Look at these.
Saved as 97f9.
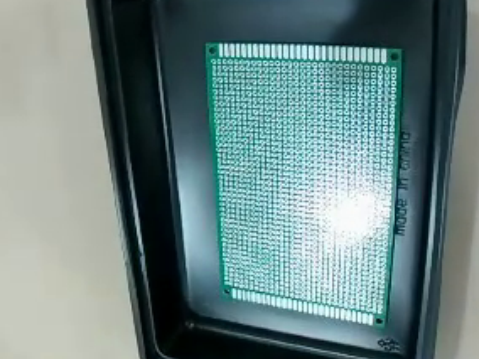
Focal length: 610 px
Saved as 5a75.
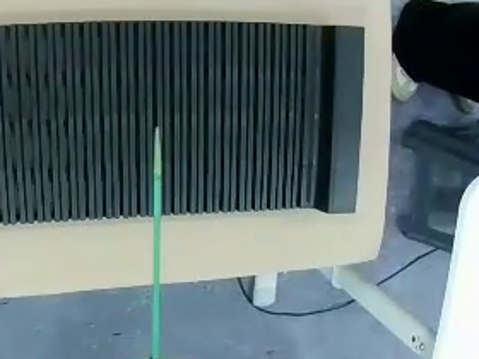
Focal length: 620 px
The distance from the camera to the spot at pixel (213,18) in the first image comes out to 24 centimetres.
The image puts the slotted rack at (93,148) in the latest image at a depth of 54 centimetres.
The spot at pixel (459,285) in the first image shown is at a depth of 23 centimetres.
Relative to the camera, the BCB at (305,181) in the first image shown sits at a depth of 24 centimetres.
